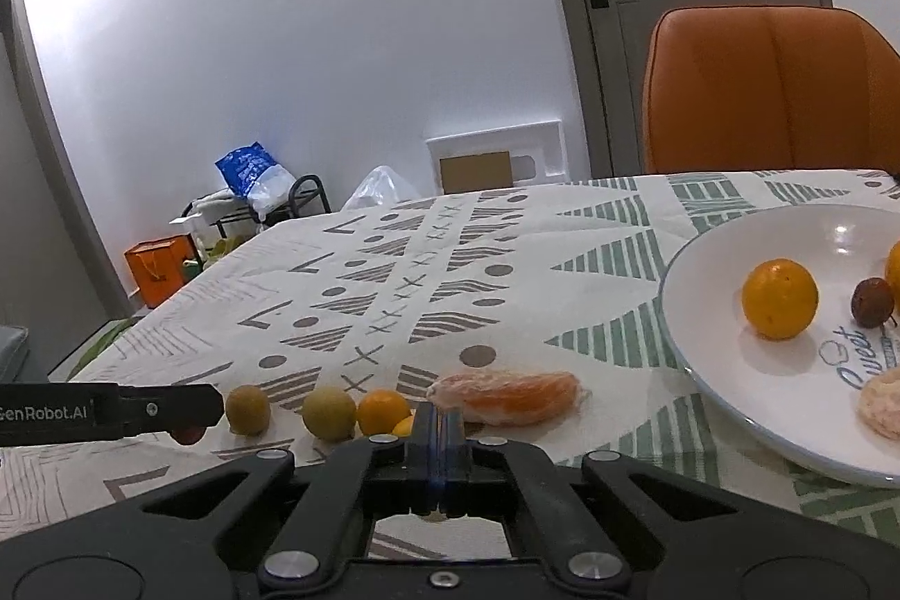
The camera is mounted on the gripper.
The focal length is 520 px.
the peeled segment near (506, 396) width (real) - 25 millimetres
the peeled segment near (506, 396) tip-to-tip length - 69 millimetres
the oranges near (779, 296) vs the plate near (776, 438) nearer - The plate
